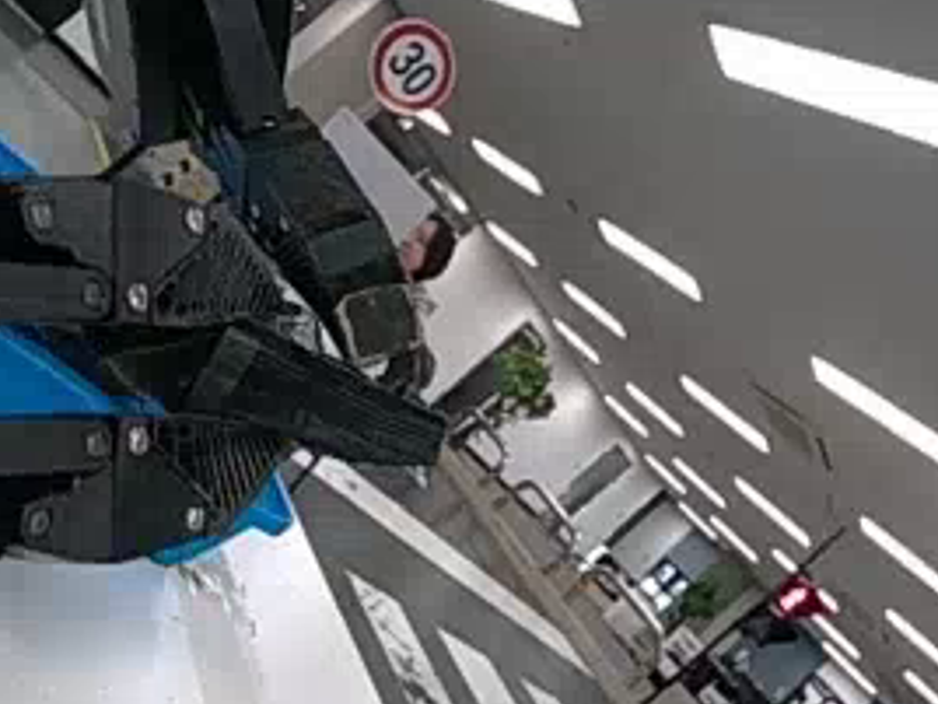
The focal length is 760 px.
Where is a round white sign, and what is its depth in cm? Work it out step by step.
Position in the image: (414, 64)
Edge pixels: (369, 66), (453, 66)
Size in the image = 453 - 369 = 84 px
Real size ≈ 41.6 cm
Depth = focal length × real size / size in the image = 760 × 41.6 / 84 = 376.4 cm
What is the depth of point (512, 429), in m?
8.570
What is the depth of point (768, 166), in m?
3.655
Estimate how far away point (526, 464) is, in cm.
856.0
